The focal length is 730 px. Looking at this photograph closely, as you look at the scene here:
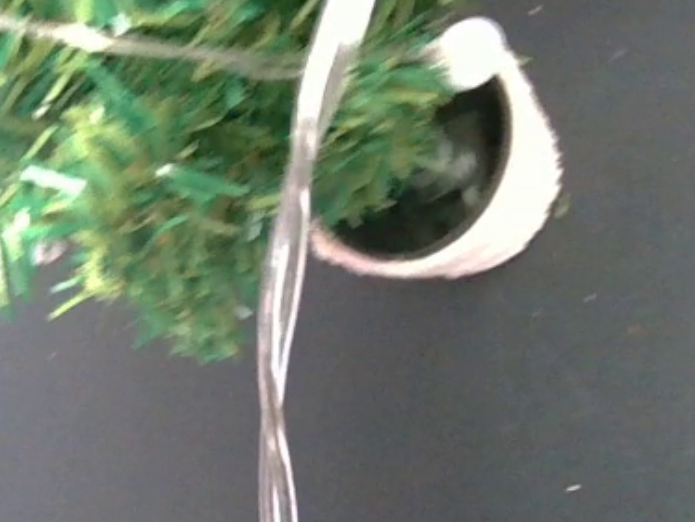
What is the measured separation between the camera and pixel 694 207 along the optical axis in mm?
302

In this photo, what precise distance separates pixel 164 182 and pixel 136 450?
35.1 cm

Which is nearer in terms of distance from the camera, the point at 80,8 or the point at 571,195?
the point at 80,8

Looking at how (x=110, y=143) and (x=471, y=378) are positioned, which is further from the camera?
(x=471, y=378)

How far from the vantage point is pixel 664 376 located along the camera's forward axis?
0.297 m

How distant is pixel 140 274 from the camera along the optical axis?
16.5 cm

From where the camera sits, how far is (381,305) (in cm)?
37.5

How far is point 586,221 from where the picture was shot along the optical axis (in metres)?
0.325

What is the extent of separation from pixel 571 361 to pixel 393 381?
8.9 cm

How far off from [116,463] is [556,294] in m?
0.309

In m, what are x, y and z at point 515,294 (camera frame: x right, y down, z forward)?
(0.076, 0.016, 0.337)

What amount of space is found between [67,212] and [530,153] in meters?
0.200

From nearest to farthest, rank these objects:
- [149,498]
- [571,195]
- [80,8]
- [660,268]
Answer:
1. [80,8]
2. [660,268]
3. [571,195]
4. [149,498]

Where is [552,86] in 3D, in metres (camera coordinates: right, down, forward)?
(0.093, -0.079, 0.344)

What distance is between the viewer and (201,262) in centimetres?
17.1

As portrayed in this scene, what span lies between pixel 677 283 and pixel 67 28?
25.0 cm

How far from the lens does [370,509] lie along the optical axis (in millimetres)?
359

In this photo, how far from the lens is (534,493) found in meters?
0.317

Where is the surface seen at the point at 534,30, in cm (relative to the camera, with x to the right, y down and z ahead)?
(8.7, -10.7, 35.4)

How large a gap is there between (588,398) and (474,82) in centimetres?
18.0

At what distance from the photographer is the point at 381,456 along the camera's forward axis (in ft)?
1.184

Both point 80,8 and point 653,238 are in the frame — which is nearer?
point 80,8

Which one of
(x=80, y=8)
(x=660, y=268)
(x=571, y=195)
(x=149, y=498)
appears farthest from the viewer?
(x=149, y=498)
